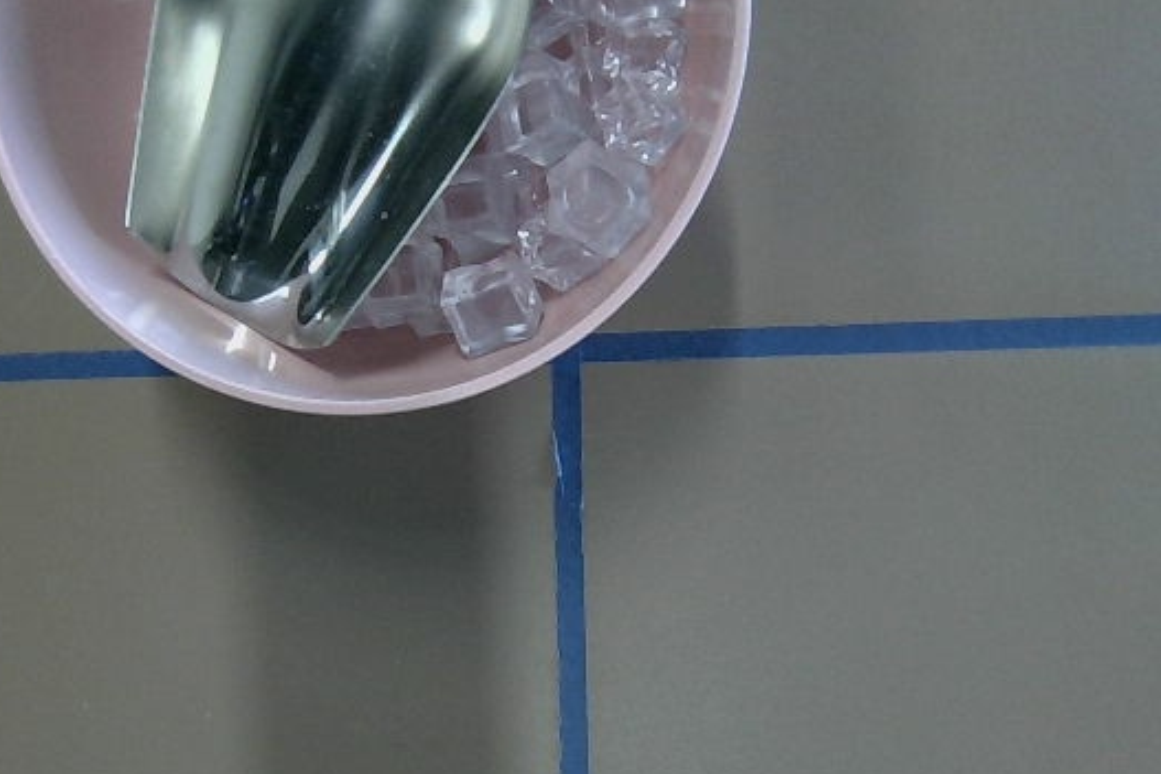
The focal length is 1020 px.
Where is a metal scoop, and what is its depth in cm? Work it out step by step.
Location: (300, 109)
Opposite edges: (143, 98), (475, 144)
Size in the image = √((475 - 143)² + (144 - 98)²) = 335 px
Real size ≈ 9.4 cm
Distance = focal length · real size / size in the image = 1020 · 9.4 / 335 = 28.6 cm
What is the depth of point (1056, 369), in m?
0.34
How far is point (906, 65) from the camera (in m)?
0.34
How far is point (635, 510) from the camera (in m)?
0.35
